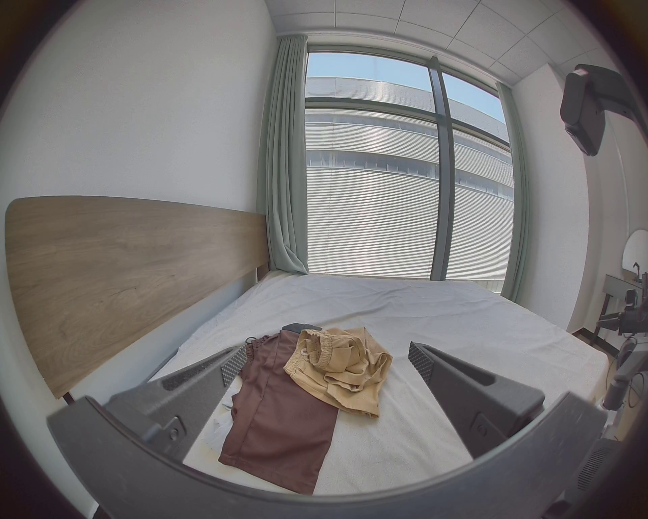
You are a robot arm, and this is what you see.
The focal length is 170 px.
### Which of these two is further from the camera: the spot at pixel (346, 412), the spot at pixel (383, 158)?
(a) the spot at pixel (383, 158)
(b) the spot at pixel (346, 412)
(a)

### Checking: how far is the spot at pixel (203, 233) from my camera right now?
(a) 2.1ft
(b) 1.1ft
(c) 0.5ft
(a)

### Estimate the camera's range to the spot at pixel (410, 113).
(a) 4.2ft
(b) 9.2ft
(a)

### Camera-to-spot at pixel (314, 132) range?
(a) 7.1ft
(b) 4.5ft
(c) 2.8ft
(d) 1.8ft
(b)

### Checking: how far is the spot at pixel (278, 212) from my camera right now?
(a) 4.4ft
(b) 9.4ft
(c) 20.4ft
(a)

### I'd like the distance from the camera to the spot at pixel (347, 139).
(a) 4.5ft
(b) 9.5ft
(a)

